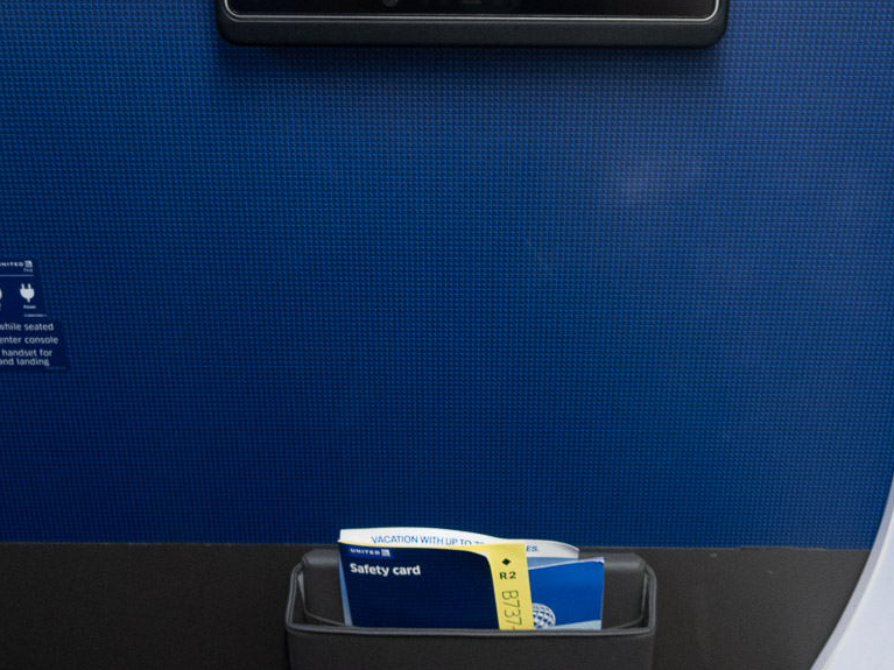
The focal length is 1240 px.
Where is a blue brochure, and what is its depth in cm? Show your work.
Pixel: (465, 582)
Opposite edges: (342, 573), (600, 591)
Apparent size = sqrt((600 - 342)**2 + (591 - 573)**2) = 259 px
Real size ~ 17.5 cm
Depth = focal length * real size / apparent size = 1240 * 17.5 / 259 = 83.8 cm
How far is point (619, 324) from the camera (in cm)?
81.2
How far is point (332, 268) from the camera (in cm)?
80.4
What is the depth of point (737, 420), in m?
0.83
